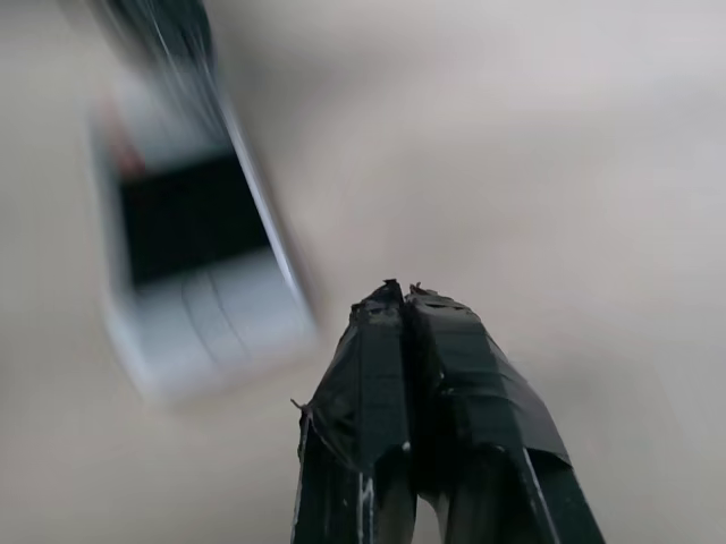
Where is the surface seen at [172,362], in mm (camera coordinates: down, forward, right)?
(27, 132, -54)

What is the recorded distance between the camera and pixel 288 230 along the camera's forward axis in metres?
0.157

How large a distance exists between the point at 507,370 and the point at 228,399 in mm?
87

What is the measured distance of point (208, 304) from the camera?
140mm

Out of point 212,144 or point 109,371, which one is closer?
point 109,371

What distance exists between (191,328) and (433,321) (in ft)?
0.292

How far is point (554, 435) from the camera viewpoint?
2.40 inches

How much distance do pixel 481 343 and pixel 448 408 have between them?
0.014 metres

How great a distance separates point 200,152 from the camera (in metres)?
0.167

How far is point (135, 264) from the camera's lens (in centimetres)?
14.4

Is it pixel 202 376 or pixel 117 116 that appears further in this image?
pixel 117 116

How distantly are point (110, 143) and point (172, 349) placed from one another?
86mm

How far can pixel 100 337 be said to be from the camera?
0.135m

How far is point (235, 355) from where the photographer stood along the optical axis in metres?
0.134

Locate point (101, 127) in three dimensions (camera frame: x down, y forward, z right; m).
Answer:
(-0.054, 0.167, -0.096)

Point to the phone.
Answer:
(192, 227)

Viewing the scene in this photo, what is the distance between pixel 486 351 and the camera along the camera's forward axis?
69 millimetres
